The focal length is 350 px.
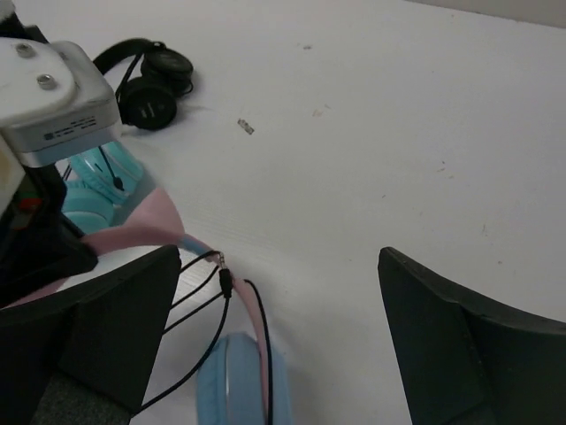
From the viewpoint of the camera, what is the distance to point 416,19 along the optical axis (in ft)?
1.757

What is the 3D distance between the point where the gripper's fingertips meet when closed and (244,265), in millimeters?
250

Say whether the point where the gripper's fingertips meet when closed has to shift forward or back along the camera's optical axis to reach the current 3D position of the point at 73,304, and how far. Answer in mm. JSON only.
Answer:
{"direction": "back", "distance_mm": 66}

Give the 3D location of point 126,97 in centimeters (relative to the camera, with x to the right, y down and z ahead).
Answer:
(-20.3, -13.9, 42.7)

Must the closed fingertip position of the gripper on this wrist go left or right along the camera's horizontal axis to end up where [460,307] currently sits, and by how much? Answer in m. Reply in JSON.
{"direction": "right", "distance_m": 0.046}

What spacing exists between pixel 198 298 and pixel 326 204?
0.181 metres

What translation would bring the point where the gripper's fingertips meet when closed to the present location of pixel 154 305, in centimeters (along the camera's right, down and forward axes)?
(-4.3, 1.5, -2.7)

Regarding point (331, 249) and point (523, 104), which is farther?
point (523, 104)

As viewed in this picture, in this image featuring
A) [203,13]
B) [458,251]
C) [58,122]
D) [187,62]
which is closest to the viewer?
[58,122]

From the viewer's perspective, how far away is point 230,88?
0.501 m

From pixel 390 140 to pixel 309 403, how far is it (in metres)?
0.319

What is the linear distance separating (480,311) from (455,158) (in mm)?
395

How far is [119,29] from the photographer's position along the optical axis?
57.1 cm

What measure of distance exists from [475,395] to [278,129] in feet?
1.391

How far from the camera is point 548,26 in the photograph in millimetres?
511

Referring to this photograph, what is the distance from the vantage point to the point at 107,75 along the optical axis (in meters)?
0.528

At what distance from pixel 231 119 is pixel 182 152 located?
3.15 inches

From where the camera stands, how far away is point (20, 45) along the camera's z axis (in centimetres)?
12.7

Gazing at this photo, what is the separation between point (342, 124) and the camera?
46.2cm

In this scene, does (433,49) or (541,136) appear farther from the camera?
(433,49)

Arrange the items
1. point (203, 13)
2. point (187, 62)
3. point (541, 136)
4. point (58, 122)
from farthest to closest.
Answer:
point (203, 13) → point (187, 62) → point (541, 136) → point (58, 122)

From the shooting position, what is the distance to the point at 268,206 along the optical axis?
1.377 feet

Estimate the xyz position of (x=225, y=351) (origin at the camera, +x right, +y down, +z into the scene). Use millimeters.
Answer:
(-41, 89, 218)

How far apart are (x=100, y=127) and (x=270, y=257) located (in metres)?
0.274

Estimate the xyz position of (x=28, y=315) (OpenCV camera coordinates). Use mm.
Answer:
(-57, 23, 74)

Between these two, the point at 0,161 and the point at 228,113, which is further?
the point at 228,113

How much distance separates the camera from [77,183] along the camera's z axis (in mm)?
369
